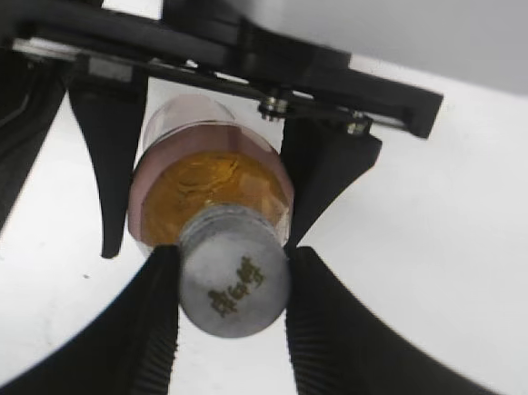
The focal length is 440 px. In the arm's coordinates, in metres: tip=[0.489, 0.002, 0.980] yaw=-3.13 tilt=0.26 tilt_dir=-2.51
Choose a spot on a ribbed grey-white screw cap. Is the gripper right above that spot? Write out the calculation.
Ribbed grey-white screw cap: pixel (234, 279)
Spot straight below the gripper: (235, 282)
Gap right in the image ≈ -0.003 m
Gap up in the image ≈ 0.006 m
Image right, in the arm's axes = (cos(yaw), sin(yaw)) = (cos(-3.13), sin(-3.13)) = (-1.000, -0.012)
Image up, in the arm's axes = (-sin(yaw), cos(yaw)) = (0.012, -1.000)
Move = gap right * image right + gap up * image up = -0.003 * (-1.000, -0.012) + 0.006 * (0.012, -1.000) = (0.003, -0.006) m
Goal = tip + move = (0.489, 0.002) + (0.003, -0.006) = (0.492, -0.004) m
Distance to move = sqrt(0.003^2 + (-0.006)^2) = 0.007 m
Lined up (within 0.02 m)? 0.007 < 0.02, so yes
